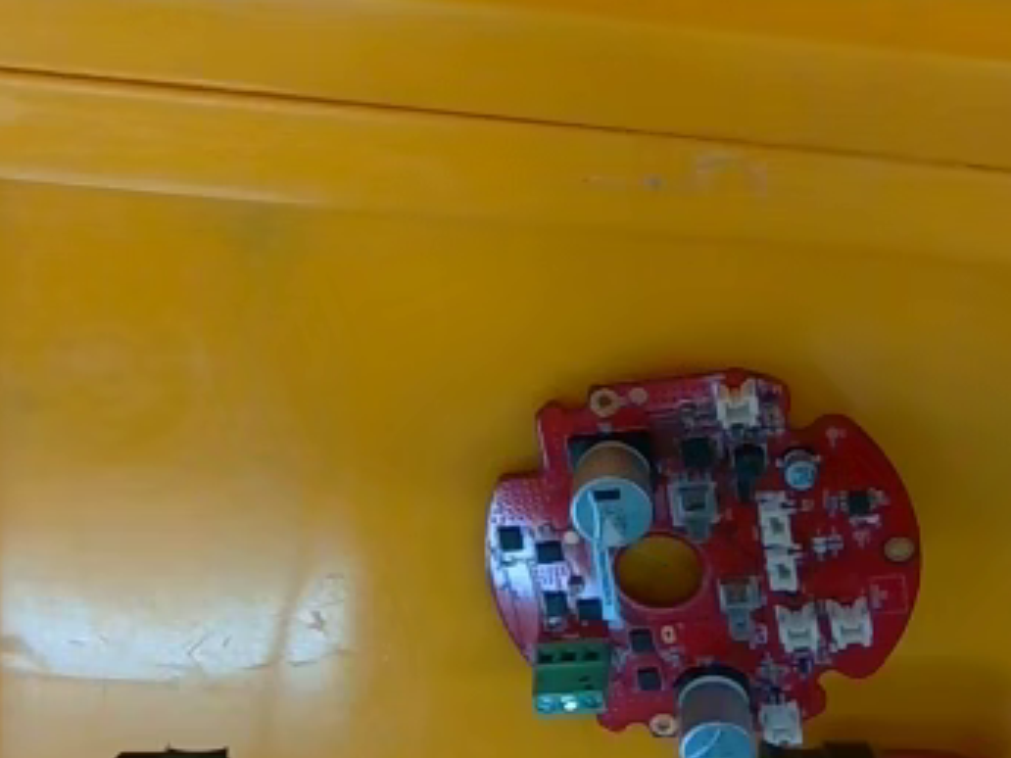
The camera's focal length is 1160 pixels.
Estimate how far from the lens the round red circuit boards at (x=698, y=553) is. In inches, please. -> 9.7
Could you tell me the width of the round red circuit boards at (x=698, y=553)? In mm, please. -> 93
